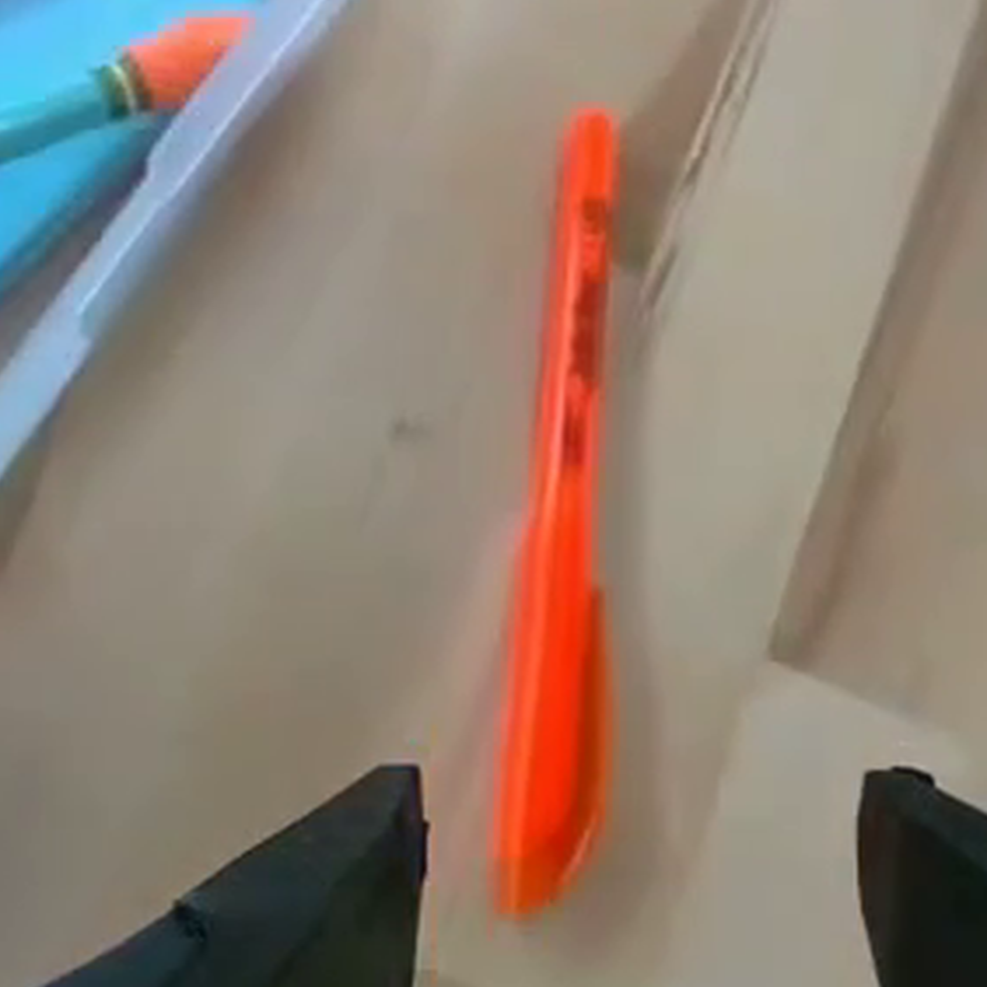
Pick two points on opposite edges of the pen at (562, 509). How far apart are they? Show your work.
Actual span ~ 13.6 cm
Edges: (545, 906), (581, 109)
Span in pixels = sqrt((581 - 545)**2 + (906 - 109)**2) = 798 px
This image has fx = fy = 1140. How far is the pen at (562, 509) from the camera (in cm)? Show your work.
Distance from the camera = focal length * actual span / span in pixels = 1140 * 13.6 / 798 = 19.4 cm
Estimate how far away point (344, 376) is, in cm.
18.7
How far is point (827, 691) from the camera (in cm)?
19.6
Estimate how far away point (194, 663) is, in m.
0.18
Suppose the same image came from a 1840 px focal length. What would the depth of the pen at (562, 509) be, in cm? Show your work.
Distance from the camera = focal length * actual span / span in pixels = 1840 * 13.6 / 798 = 31.4 cm
